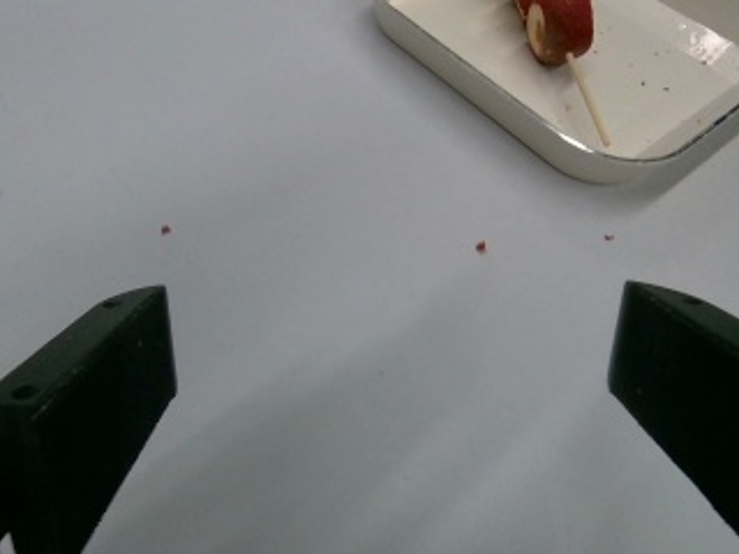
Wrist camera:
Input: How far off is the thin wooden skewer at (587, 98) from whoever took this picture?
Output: 20.8 centimetres.
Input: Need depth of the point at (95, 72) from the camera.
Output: 19.2 centimetres.
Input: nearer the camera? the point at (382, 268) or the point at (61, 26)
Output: The point at (382, 268).
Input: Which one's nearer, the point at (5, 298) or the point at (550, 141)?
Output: The point at (5, 298).
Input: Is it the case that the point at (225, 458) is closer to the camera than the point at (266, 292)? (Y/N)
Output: Y.
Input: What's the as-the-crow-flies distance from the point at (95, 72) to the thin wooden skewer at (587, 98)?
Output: 19.8 centimetres.
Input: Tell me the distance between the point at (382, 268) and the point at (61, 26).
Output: 17.7 centimetres.
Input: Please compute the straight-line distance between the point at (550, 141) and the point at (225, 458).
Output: 14.6 centimetres.
